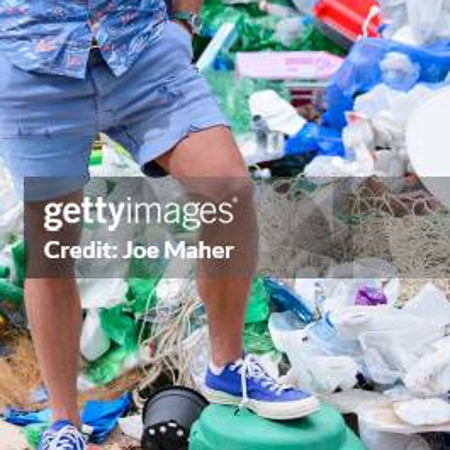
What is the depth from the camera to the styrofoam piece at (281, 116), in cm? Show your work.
Edges: (250, 94), (298, 133)
Real size across the view ≈ 22.1 cm
Size in pixels = √((298 - 250)² + (133 - 94)²) = 62 px
Focal length ≈ 1420 px
Distance = focal length × real size / size in pixels = 1420 × 22.1 / 62 = 506.2 cm
